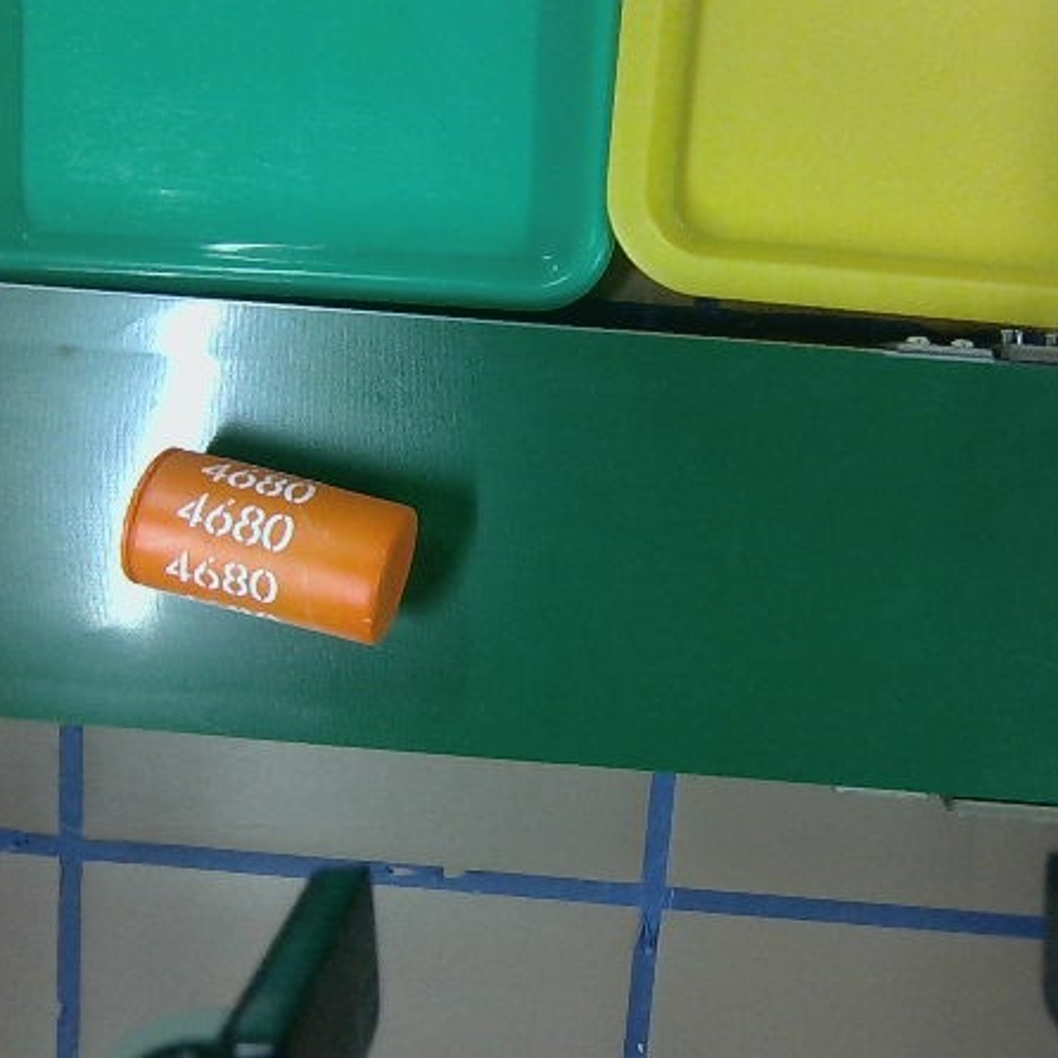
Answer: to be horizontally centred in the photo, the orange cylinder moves right.
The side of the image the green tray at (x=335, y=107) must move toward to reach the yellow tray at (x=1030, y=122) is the right.
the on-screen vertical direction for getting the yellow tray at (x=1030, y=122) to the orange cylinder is down
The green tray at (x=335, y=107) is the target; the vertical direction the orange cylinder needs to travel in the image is up.
